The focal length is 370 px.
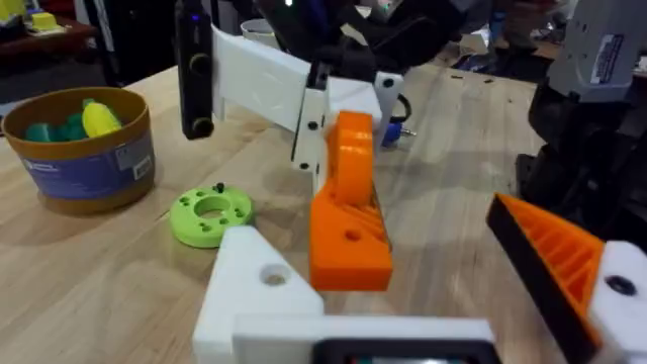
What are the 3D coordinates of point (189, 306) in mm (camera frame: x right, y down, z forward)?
(-115, 107, 324)

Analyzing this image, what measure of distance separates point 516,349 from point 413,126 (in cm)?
40.4

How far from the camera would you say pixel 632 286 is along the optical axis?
5.44 inches

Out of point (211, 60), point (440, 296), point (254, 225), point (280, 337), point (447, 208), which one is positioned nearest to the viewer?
point (280, 337)

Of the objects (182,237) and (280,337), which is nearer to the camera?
(280,337)

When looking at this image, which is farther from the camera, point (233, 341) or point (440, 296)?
point (440, 296)

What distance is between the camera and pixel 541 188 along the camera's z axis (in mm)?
445

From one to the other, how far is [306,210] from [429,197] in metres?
0.161

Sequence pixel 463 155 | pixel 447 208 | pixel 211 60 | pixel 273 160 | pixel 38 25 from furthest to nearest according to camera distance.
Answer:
1. pixel 38 25
2. pixel 463 155
3. pixel 273 160
4. pixel 447 208
5. pixel 211 60

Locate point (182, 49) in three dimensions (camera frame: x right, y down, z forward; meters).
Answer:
(-0.117, -0.115, 0.311)

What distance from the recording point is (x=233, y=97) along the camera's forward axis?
1.080 ft

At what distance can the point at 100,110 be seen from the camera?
40.7cm

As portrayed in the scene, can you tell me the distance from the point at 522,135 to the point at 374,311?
47.2cm

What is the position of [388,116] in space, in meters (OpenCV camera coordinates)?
(0.051, -0.052, 0.278)

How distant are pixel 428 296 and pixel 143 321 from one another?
254mm

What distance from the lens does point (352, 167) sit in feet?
0.651

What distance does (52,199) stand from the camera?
1.296 feet

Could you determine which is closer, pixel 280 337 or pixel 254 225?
pixel 280 337

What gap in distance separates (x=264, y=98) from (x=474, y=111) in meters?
0.528

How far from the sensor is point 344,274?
0.168 metres

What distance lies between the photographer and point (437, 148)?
22.91 inches

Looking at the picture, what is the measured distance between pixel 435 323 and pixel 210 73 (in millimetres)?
290

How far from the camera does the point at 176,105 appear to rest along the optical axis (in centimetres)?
64.7
